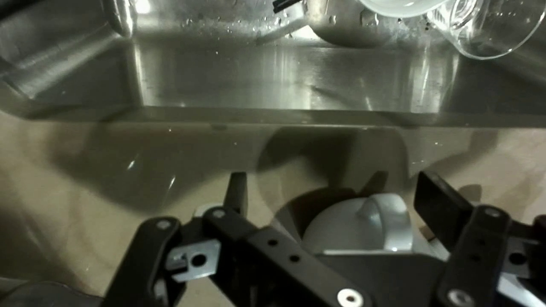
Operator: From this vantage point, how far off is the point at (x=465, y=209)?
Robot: 4.9 in
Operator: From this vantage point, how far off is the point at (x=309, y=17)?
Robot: 12.5 in
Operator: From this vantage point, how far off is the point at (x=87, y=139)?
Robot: 7.0 in
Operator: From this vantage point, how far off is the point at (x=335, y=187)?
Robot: 7.9 in
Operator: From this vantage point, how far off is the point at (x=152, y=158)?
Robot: 7.3 in
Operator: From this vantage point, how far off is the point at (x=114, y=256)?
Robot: 9.0 in
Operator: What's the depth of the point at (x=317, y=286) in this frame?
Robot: 2.8 in
